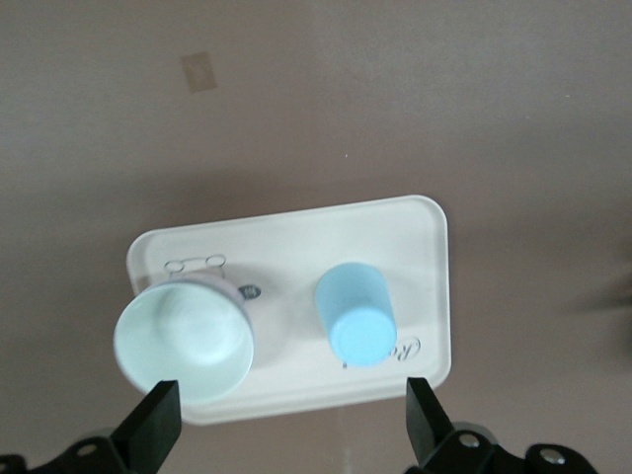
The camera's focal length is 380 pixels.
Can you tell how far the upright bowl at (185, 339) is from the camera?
377 millimetres

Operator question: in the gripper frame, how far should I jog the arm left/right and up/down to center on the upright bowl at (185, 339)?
left by 122 millimetres; down by 53 millimetres

